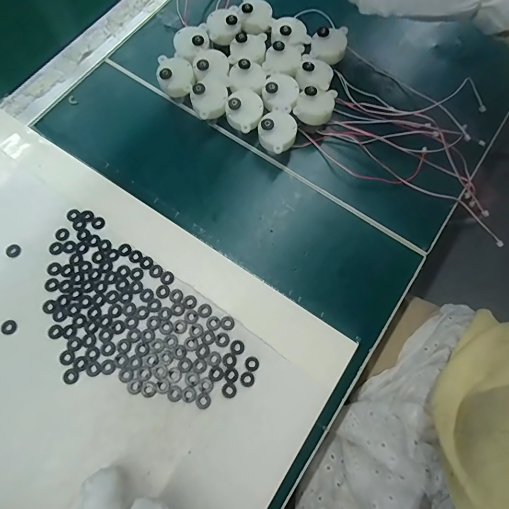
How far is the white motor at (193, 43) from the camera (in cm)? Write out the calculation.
Edge pixels: (191, 26), (191, 62)
True size ≈ 3.4 cm
Apparent size = 62 - 26 = 36 px
Focal length ≈ 350 px
Depth = focal length * true size / apparent size = 350 * 3.4 / 36 = 33.1 cm
